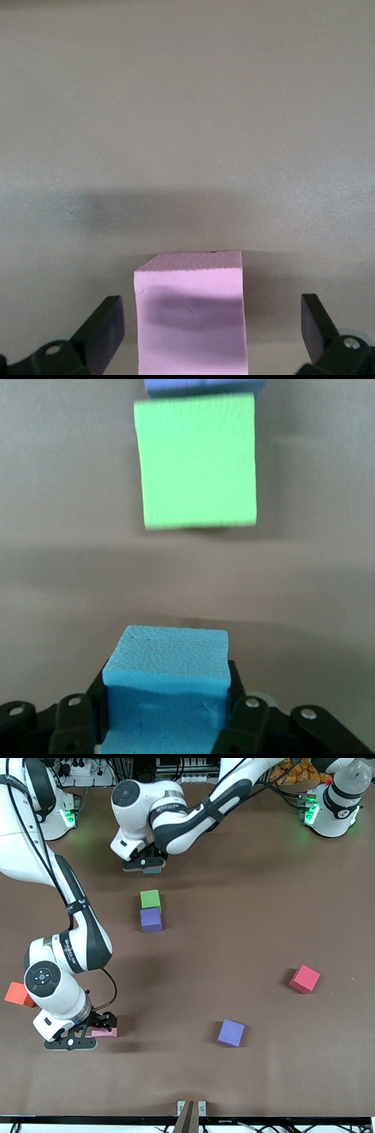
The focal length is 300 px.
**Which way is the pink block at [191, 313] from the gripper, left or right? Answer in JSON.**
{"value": "left"}

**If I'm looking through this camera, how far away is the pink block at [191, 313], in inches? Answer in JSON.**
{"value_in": 6.2}

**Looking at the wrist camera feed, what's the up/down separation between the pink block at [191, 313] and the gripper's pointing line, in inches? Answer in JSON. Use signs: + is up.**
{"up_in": -0.2}

